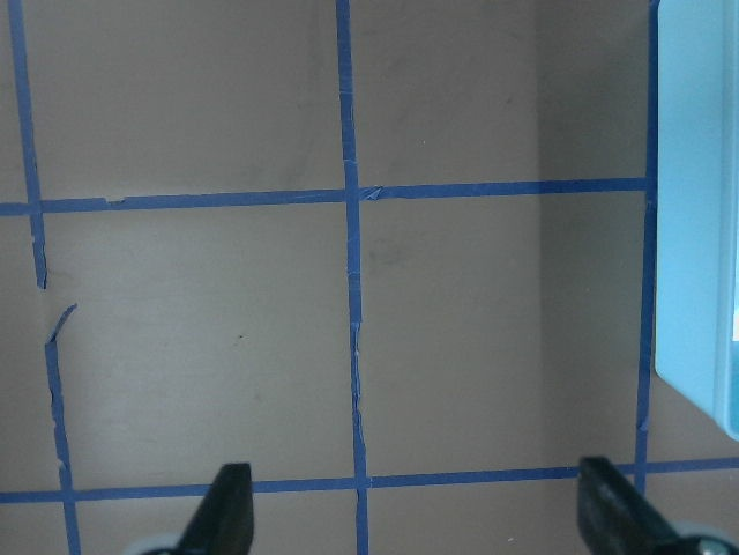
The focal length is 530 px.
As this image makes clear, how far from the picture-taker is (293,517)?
0.46m

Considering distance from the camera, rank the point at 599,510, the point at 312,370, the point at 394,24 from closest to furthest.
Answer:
the point at 599,510 → the point at 394,24 → the point at 312,370

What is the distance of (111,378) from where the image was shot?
1.433 feet

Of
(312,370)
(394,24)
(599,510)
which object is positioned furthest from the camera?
(312,370)

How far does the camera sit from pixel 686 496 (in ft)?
1.53

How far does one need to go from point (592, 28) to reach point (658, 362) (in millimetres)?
270

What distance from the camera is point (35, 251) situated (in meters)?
0.42

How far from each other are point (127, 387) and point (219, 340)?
0.284 feet

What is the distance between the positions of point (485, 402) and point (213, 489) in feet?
1.15

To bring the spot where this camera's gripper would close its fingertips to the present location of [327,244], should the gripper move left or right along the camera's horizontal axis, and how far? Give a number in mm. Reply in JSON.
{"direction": "left", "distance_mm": 50}

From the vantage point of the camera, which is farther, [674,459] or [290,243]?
[674,459]

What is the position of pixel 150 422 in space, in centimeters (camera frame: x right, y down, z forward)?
(-18.8, 12.4, 44.3)

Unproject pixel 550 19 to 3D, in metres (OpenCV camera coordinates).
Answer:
(0.133, -0.194, 0.406)

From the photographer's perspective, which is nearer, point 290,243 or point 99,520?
point 290,243

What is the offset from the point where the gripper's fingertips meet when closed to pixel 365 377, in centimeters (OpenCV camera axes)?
(-2.0, 2.6, 28.3)

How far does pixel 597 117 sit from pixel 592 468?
350 mm

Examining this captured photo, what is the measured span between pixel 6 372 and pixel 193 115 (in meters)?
0.26

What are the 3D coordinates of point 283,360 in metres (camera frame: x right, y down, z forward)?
(-0.076, 0.071, 0.439)

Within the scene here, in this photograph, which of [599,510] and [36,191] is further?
[36,191]

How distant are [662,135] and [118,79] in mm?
419

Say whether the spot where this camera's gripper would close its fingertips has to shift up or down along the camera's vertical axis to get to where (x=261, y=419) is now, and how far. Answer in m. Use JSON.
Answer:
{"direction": "down", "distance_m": 0.061}

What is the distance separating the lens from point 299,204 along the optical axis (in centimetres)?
42.1

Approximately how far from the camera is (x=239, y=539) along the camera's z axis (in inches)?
5.16

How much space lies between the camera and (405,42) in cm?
40.6

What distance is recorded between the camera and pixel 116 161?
41.2 centimetres

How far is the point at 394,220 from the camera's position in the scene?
42.5 cm

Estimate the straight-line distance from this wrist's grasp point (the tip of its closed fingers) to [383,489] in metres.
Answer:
0.32
